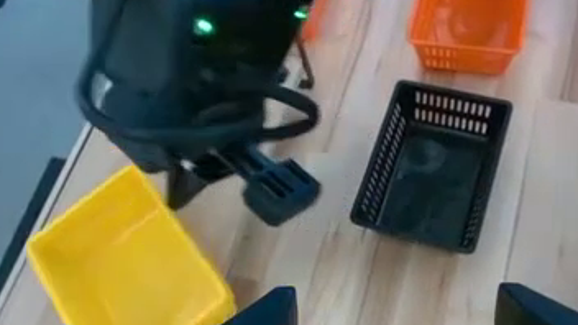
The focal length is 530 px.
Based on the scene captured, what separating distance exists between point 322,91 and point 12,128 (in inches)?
60.50

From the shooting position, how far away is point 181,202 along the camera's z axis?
43.2cm

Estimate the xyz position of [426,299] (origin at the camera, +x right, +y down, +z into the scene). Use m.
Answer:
(0.127, 0.126, 0.471)

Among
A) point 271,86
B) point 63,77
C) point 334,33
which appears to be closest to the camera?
point 271,86

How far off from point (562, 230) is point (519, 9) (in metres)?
0.24

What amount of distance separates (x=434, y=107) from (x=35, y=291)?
0.44 m

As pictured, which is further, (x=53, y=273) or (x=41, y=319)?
(x=41, y=319)

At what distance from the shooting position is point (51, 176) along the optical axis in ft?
3.20

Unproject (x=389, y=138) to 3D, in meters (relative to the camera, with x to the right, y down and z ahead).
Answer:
(0.100, -0.023, 0.521)

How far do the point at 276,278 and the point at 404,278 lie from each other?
12.4 cm

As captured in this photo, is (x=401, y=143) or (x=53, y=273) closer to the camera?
(x=53, y=273)

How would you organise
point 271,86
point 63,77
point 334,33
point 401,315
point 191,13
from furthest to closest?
point 63,77 → point 334,33 → point 401,315 → point 271,86 → point 191,13

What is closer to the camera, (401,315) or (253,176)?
(253,176)

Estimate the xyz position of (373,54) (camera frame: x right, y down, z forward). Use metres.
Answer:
(0.098, -0.121, 0.612)

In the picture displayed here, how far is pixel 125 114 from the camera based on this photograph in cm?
30.8

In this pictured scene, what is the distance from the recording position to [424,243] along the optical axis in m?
0.47

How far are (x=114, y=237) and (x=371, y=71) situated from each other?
0.32 metres

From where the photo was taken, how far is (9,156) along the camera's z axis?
1.78m

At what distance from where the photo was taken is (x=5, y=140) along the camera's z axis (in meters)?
1.82

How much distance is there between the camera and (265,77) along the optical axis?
34.3 cm

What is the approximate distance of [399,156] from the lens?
543mm

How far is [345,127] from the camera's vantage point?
22.69 inches

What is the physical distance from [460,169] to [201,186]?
0.26m
